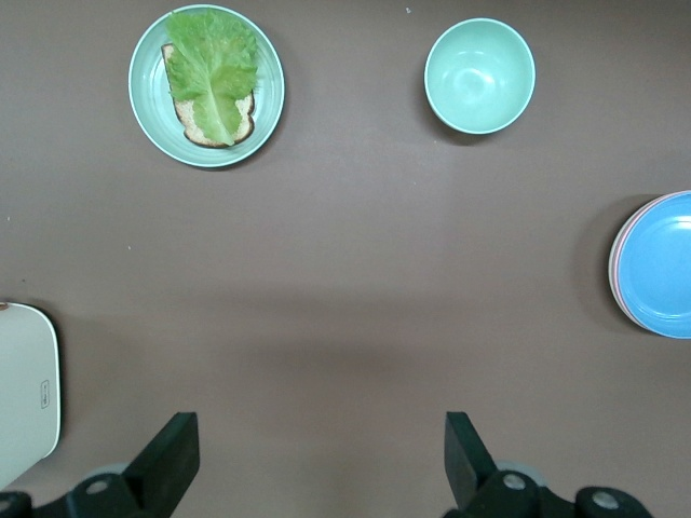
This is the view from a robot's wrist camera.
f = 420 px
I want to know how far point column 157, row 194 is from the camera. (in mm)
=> Around 574mm.
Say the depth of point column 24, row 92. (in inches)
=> It's about 21.9in away.
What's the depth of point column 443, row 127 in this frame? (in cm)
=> Depth: 56.1cm.
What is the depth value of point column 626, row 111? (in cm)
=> It's roughly 55.7cm from the lens.
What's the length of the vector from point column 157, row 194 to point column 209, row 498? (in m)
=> approx 0.458m
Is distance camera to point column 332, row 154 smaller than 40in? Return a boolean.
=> True
